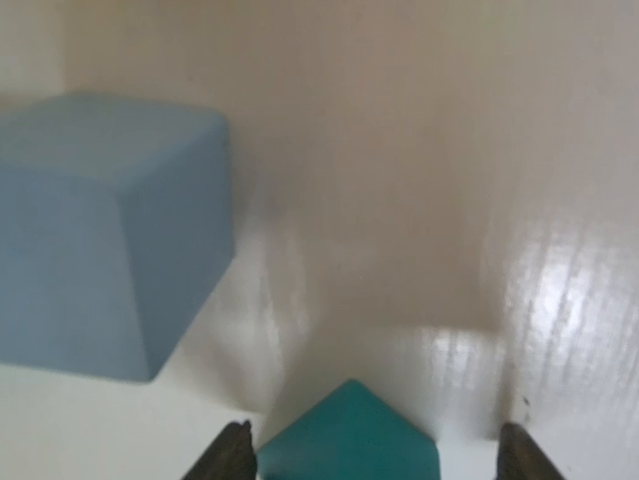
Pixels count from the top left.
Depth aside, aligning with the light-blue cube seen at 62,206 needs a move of 3.6 cm to the left and 6.7 cm up.
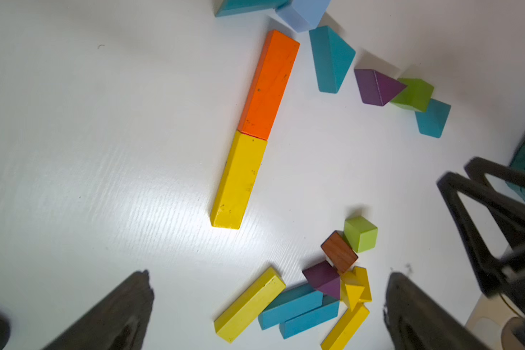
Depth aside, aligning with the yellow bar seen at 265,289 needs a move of 0.3 cm to the left and 17.6 cm down.
